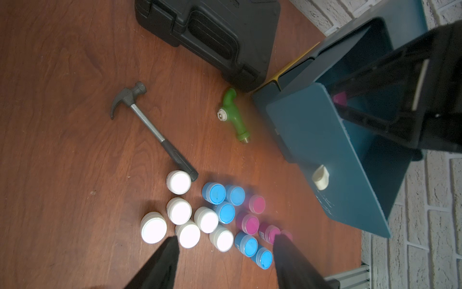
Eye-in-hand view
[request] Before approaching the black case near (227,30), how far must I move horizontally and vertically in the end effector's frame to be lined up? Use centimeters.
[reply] 0.1 centimeters left; 13.1 centimeters up
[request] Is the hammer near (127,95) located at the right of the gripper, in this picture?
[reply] no
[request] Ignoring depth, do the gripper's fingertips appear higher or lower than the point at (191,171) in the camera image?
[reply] lower
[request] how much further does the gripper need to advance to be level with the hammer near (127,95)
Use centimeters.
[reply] 18.0 centimeters
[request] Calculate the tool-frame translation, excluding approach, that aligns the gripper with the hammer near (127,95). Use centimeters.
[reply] 14.5 centimeters left; 4.7 centimeters up
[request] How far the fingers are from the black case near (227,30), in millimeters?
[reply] 293 millimeters
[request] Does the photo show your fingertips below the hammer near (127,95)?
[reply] yes
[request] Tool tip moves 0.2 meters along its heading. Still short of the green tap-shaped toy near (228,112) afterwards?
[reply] yes
